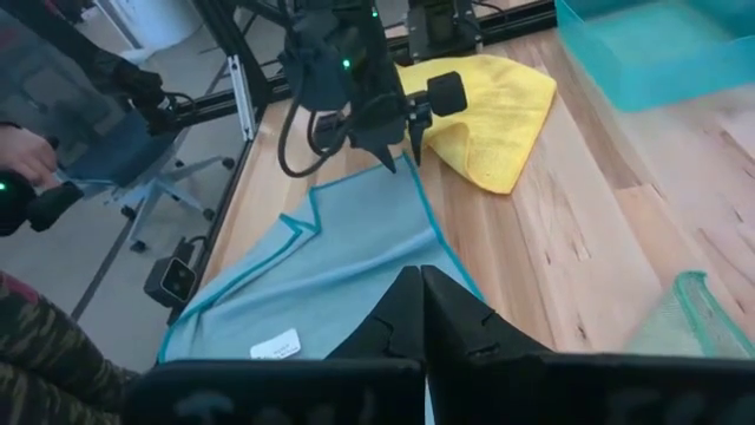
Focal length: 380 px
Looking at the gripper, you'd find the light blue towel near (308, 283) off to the left in this shot.
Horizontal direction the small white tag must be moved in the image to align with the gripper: right.
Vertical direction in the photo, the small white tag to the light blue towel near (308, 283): up.
